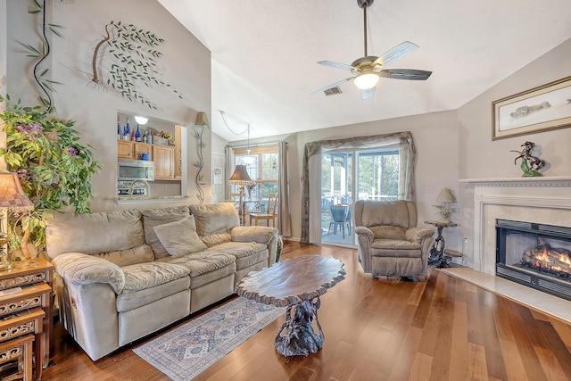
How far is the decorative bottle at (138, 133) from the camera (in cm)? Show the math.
Edge pixels: (137, 123), (138, 141)
Physical span ≈ 32.0 cm
Apparent span = √((138 - 137)² + (141 - 123)²) = 18 px
Focal length ≈ 260 px
Depth = focal length × physical span / apparent span = 260 × 32.0 / 18 = 462.2 cm
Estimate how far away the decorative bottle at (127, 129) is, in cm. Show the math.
Edge pixels: (127, 119), (127, 140)
Physical span ≈ 35.8 cm
Apparent span = 140 - 119 = 21 px
Depth = focal length × physical span / apparent span = 260 × 35.8 / 21 = 443.2 cm
